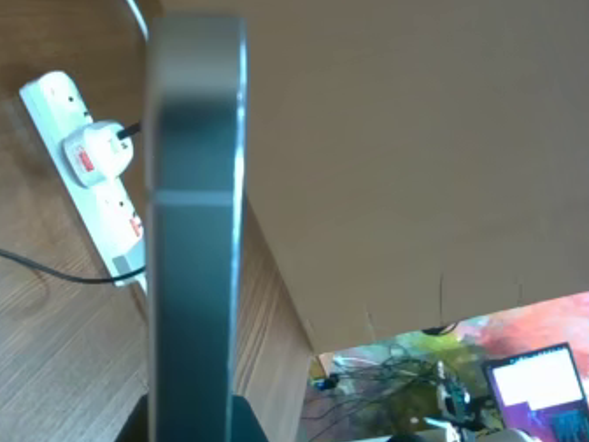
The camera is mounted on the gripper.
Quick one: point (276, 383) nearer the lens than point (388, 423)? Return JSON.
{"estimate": true}
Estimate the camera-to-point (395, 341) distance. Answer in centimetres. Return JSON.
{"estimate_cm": 251.6}
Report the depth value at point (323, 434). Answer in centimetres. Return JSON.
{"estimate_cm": 241.2}
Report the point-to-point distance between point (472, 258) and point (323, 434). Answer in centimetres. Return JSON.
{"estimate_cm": 173.3}
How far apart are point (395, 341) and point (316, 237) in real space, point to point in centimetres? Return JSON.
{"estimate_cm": 170.8}
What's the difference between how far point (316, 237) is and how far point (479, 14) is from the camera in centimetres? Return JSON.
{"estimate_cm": 15.4}
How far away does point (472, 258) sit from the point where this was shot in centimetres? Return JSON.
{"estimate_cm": 89.8}
